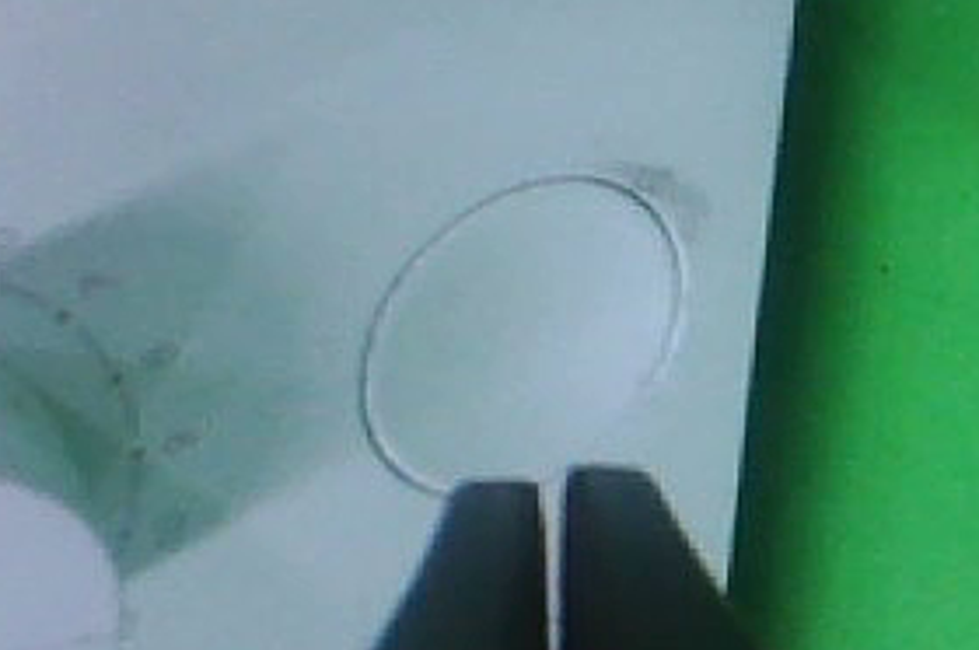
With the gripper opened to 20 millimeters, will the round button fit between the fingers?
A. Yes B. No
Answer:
B
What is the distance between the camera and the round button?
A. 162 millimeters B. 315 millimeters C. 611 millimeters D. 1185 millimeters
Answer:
A
